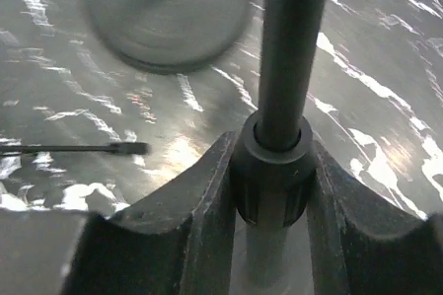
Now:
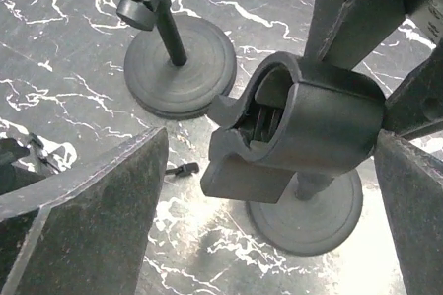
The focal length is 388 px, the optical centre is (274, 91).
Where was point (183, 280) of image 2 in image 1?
out of view
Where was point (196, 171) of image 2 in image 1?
[143, 153]
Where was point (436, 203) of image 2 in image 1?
on the gripper
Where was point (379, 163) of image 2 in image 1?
on the gripper
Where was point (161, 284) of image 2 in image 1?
out of view
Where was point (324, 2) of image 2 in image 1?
moved
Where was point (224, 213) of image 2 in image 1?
hidden
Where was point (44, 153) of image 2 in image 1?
out of view
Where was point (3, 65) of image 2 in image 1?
out of view
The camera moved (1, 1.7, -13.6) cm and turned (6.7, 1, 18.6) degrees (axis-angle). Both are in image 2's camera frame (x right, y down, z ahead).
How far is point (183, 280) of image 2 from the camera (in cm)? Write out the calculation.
In image 1: out of view, so can't triangulate
Depth ≈ 34.0 cm
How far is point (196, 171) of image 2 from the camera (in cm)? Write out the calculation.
In image 1: (143, 153)
Lens distortion: small
Corrected for the turn = (143, 153) rotated by (-6.7, -1, -18.6) degrees = (166, 242)
Parallax in y = 242 - 171 = 71 px
Pixels from centre = 242 - 91 = 151 px
Depth = (focal length × move down - pixels from centre × move ahead) / parallax = (388 × 1.7 - 151 × (-13.6)) / 71 = (659.6 - (-2053.6)) / 71 = 2713.2 / 71 = 38.2 cm
